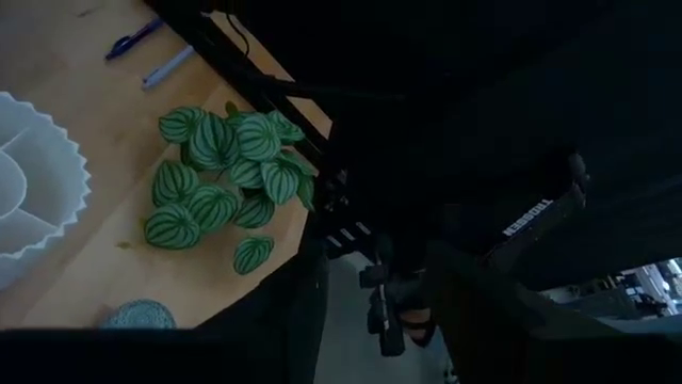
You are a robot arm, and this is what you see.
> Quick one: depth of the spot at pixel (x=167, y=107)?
I'd say 48 cm.
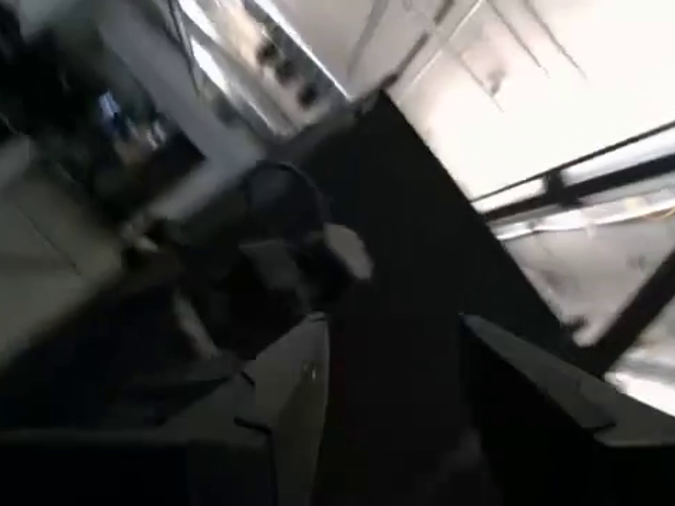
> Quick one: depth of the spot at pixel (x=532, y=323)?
I'd say 120 cm.
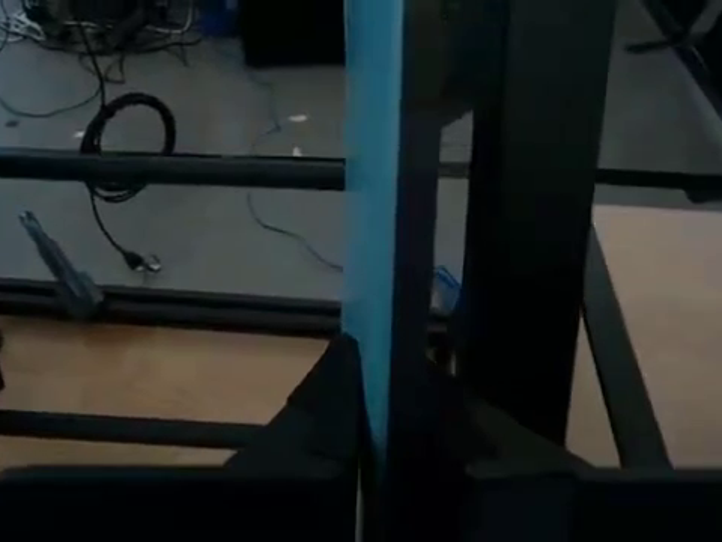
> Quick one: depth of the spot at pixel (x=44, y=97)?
I'd say 167 cm.
